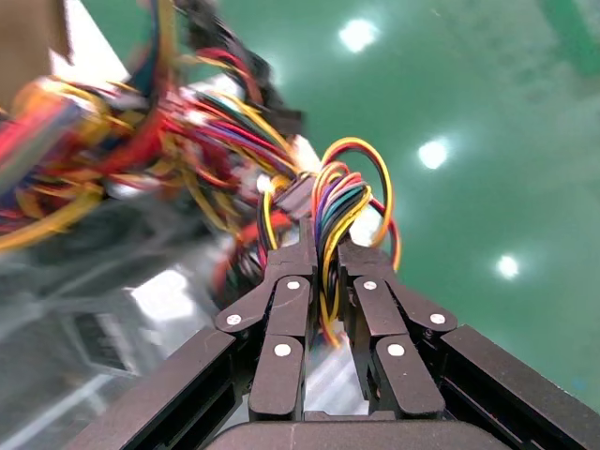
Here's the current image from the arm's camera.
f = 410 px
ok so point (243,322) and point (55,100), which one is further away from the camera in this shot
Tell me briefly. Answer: Probably point (55,100).
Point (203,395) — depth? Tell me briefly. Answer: Roughly 8.7 centimetres from the viewpoint.
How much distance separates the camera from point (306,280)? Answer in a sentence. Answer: The depth is 11.5 centimetres.
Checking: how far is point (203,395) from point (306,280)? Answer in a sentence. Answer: They're about 4.2 centimetres apart.
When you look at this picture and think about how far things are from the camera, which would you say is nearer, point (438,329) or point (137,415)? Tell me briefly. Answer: Point (137,415), by the look of it.
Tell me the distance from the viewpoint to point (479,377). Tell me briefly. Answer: About 8.5 centimetres.
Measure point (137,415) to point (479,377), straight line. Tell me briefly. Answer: Just about 6.8 centimetres.
